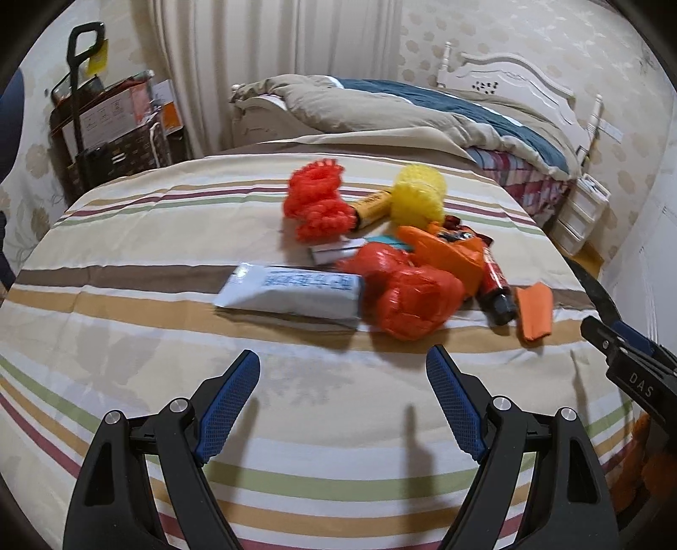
deeper object, pixel [265, 127] vs pixel [550, 369]: Pixel [265, 127]
the striped cloth at [126, 236] vs pixel [516, 226] closest: The striped cloth at [126, 236]
viewer distance to pixel [246, 407]: 0.119 metres
